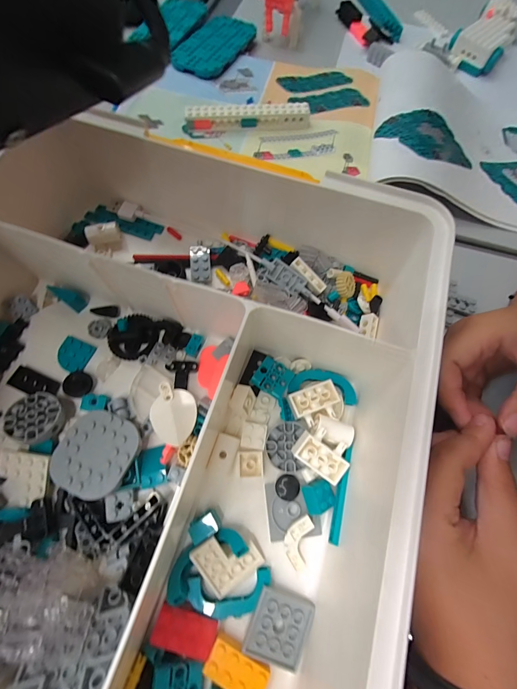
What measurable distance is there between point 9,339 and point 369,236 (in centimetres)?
27.5

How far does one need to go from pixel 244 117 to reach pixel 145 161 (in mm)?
148

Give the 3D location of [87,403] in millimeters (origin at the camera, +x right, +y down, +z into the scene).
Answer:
(-116, 40, 201)

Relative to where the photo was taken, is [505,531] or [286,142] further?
[286,142]

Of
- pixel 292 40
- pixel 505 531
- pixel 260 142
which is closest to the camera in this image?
pixel 505 531

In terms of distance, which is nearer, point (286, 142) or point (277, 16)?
point (286, 142)

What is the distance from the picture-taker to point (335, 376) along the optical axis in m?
0.213

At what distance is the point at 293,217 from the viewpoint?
0.738 ft

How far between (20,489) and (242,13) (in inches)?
27.73

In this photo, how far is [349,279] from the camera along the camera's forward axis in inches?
9.29

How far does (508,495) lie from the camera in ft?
0.492

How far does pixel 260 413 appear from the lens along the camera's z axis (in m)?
0.206

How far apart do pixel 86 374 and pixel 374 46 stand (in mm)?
527

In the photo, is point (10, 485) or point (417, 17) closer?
point (10, 485)

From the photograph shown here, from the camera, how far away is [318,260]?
0.236m

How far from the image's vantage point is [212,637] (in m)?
0.156

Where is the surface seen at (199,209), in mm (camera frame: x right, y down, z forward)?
(-48, -111, 245)

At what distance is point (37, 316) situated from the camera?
0.230 m

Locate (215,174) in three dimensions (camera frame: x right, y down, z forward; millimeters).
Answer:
(-31, -122, 213)

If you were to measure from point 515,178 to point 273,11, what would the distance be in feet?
1.145

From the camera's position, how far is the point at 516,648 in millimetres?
128

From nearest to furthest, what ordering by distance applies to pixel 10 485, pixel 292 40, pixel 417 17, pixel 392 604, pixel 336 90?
pixel 392 604, pixel 10 485, pixel 336 90, pixel 292 40, pixel 417 17

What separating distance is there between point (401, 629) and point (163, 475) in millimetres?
137
